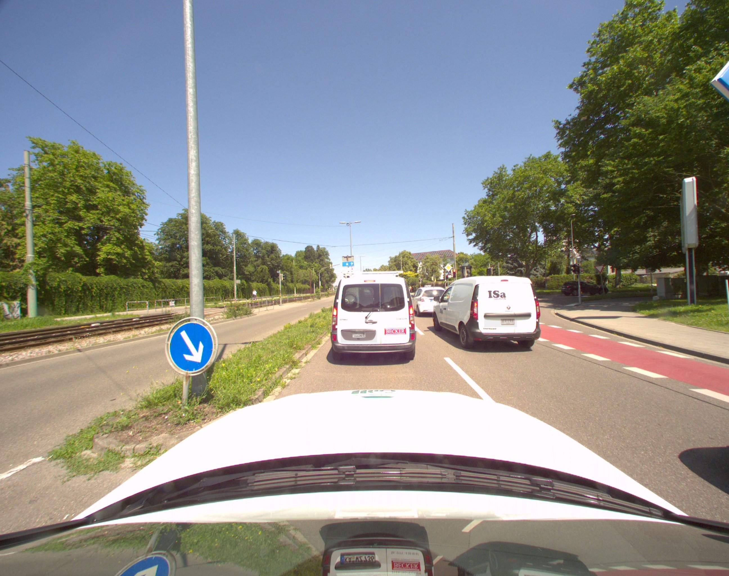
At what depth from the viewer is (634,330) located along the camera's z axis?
26.9 feet

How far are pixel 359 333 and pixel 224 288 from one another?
40526 mm

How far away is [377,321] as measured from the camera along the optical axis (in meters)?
5.34

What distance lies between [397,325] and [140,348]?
7.80 meters

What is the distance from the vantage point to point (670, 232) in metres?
16.9

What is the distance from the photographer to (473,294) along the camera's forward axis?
6.40 m

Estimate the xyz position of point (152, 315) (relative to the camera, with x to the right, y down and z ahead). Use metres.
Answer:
(-16.23, 2.18, 20.35)

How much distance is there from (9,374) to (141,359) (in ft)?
6.99

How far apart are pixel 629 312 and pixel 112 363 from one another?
1871cm

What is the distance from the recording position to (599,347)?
655cm

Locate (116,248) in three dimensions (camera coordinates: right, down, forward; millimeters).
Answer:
(-21680, -3211, 23398)

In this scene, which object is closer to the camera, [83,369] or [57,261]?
[83,369]

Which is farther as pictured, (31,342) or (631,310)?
(631,310)

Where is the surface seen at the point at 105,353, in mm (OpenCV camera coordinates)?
(-7263, 1811, 7506)

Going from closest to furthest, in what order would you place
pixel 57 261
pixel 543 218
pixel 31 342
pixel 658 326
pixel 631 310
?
pixel 658 326, pixel 31 342, pixel 631 310, pixel 57 261, pixel 543 218

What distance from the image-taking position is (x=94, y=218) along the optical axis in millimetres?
23065

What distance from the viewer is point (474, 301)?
247 inches

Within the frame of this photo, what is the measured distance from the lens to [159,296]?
2778 centimetres

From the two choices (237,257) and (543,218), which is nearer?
(543,218)

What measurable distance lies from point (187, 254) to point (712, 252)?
55.3 meters

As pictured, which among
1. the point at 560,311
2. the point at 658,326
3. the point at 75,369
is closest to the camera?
the point at 75,369

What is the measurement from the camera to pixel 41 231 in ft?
65.9

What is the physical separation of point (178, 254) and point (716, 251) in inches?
2399
